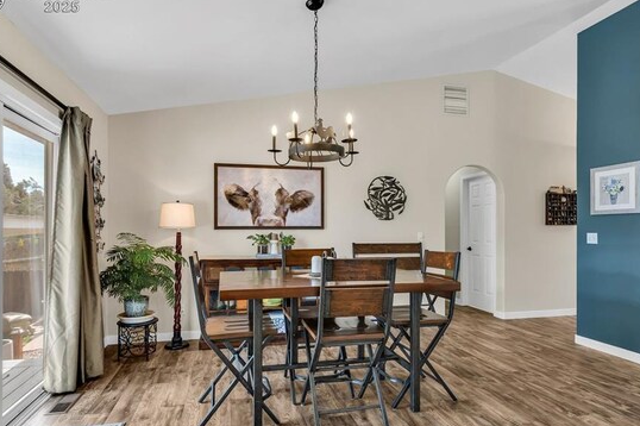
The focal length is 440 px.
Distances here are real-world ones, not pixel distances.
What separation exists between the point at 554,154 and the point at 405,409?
4669 millimetres

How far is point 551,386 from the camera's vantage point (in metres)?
3.16

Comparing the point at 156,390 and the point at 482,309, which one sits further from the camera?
the point at 482,309

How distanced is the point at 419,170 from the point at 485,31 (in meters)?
1.82

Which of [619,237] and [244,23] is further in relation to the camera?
[619,237]

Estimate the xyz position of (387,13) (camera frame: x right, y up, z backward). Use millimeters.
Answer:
(518, 1518, -3400)

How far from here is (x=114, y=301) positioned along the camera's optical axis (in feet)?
15.4

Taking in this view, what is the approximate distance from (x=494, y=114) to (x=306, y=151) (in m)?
3.79

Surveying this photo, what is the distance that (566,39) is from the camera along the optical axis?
15.4 ft

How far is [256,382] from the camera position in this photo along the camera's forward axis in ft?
8.53

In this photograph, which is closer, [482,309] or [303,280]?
[303,280]

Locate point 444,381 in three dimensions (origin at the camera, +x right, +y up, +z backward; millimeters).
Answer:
(940, -1271, -3240)

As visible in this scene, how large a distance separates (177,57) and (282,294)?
2163mm

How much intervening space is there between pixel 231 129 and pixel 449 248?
12.9ft

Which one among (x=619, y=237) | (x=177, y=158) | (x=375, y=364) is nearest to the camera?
(x=375, y=364)

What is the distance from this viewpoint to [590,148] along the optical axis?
14.2 feet

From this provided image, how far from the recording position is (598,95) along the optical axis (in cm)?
426

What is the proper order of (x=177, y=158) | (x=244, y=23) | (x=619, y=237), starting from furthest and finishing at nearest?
(x=177, y=158) → (x=619, y=237) → (x=244, y=23)

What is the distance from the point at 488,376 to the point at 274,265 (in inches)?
89.6

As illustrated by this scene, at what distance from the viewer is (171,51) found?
3.37 metres

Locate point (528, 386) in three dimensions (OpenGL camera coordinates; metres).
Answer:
(1.56, -1.29, -3.18)

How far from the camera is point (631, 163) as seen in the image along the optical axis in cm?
385

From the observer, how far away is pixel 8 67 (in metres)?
2.50
